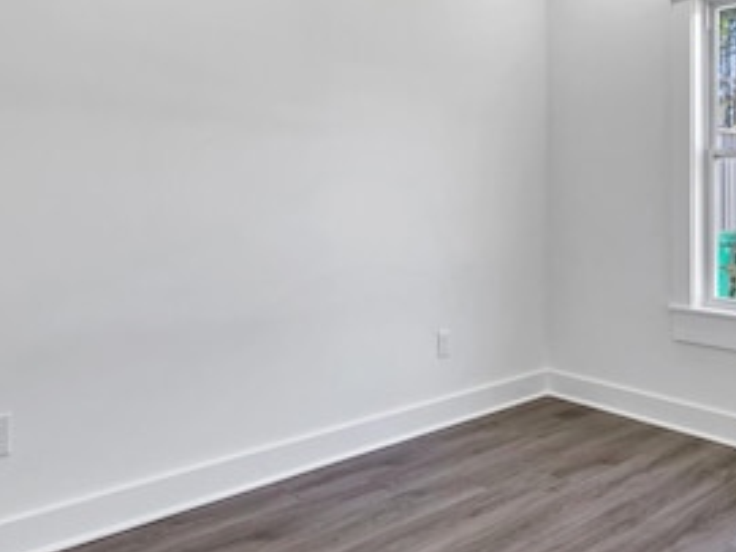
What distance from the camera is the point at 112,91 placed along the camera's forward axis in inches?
92.7

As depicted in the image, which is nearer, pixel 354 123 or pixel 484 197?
pixel 354 123

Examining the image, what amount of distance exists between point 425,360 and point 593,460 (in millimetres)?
829

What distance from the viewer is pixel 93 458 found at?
2.48 meters

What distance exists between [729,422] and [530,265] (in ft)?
3.84

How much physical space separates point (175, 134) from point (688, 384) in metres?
2.57

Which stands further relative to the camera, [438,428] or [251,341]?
[438,428]

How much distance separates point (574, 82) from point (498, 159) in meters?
0.61

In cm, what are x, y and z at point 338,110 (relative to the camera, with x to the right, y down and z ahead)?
(-12, -70, 295)

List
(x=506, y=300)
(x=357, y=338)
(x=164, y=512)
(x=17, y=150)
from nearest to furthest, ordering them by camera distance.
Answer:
(x=17, y=150)
(x=164, y=512)
(x=357, y=338)
(x=506, y=300)

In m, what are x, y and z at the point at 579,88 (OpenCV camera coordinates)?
(1.13, -1.00, 3.70)

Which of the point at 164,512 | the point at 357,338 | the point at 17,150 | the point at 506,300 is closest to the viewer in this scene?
the point at 17,150

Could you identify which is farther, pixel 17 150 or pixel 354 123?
pixel 354 123

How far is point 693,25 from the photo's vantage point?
10.5ft

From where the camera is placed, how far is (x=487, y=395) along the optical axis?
3.73m

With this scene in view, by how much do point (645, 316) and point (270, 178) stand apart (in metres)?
2.00

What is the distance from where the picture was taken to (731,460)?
312 centimetres

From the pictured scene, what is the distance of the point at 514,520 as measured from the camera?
2.63 m

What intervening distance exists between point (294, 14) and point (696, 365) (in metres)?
2.41

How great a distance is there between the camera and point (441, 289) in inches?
136

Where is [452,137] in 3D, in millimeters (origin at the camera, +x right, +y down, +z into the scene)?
(411, -680, 3416)

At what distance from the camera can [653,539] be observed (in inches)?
97.9

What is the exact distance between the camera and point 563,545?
8.07ft
